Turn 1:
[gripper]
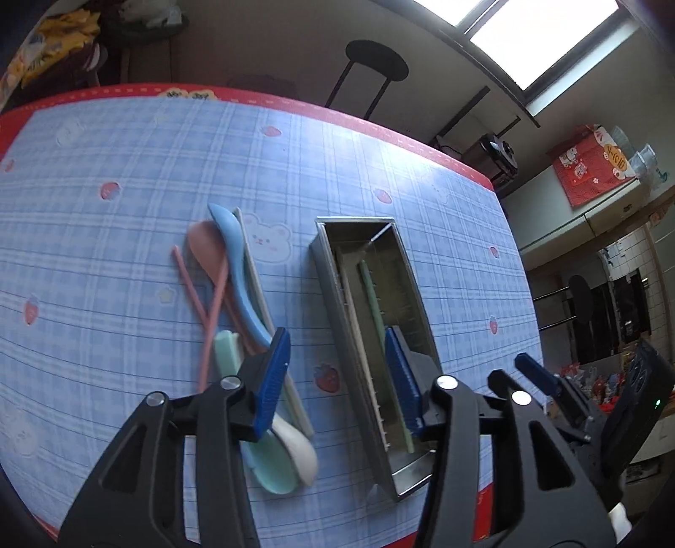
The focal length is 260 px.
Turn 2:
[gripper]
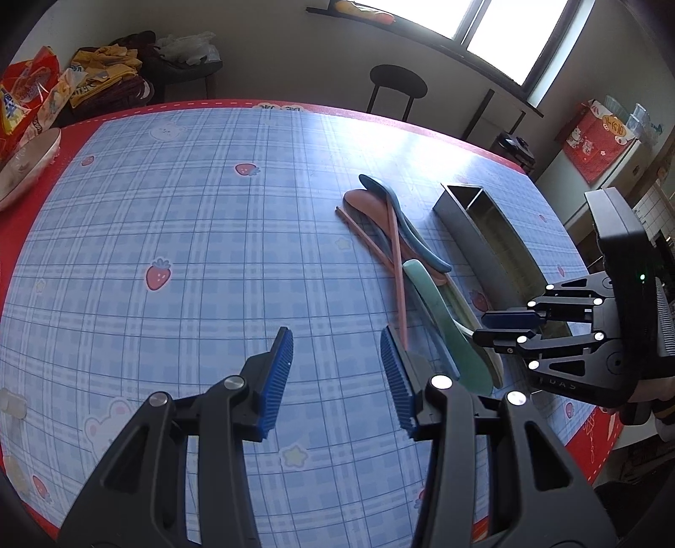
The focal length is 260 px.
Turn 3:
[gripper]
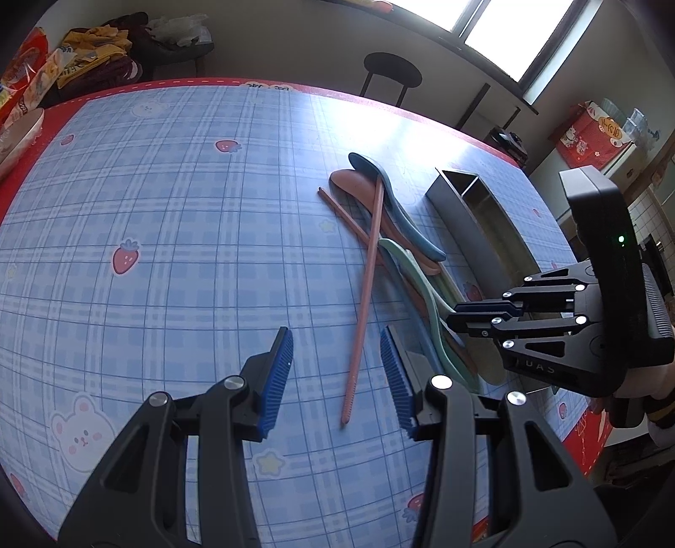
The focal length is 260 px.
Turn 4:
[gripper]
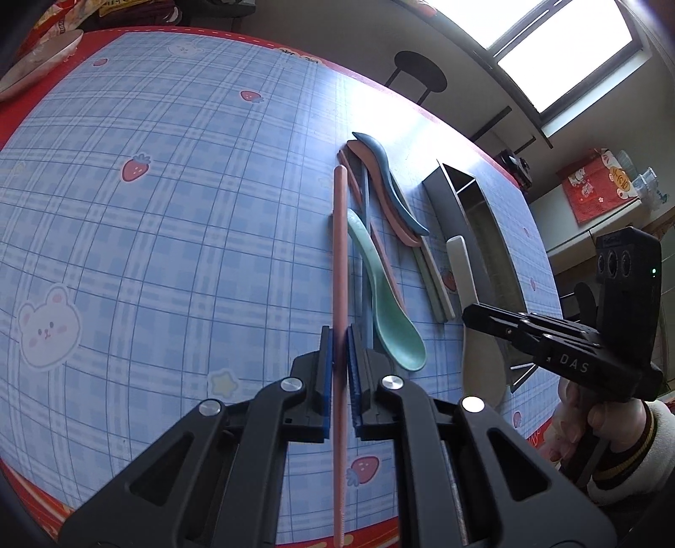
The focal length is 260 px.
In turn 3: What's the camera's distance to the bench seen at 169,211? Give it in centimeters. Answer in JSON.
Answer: {"value_cm": 18.3}
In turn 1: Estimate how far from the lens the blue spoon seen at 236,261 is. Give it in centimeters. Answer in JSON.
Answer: {"value_cm": 21.4}
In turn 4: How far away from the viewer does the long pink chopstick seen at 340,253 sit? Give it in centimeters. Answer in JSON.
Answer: {"value_cm": 12.0}
